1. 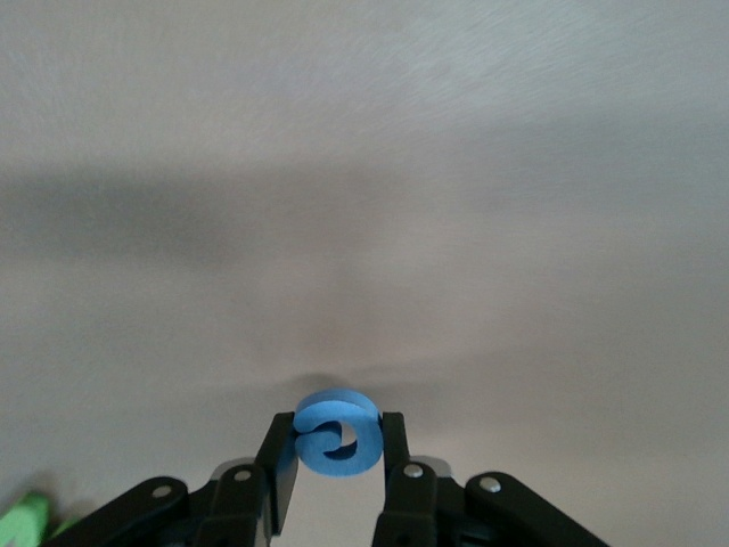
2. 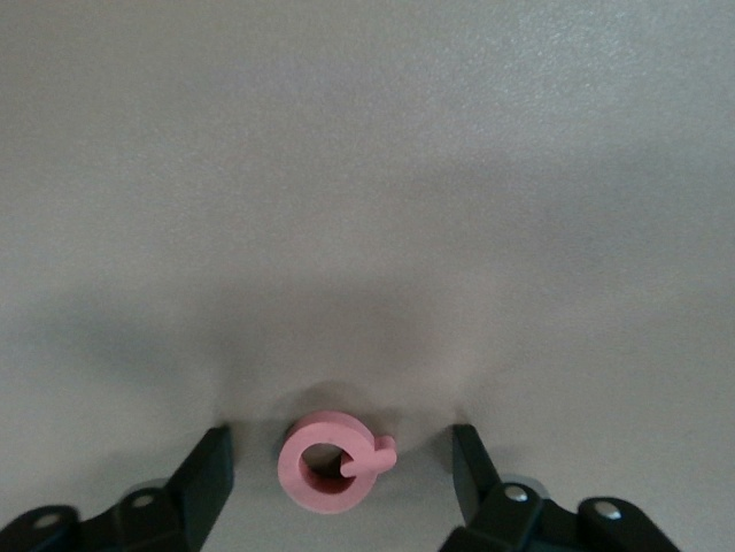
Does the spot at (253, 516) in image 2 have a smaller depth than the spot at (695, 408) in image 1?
Yes
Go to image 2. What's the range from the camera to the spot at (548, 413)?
5.7 inches
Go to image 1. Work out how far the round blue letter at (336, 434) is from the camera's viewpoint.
5.8 inches
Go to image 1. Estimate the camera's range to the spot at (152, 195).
5.7 inches
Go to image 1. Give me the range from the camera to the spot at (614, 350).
6.9 inches
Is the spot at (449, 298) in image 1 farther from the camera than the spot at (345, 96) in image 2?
Yes
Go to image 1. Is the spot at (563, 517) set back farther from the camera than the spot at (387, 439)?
No
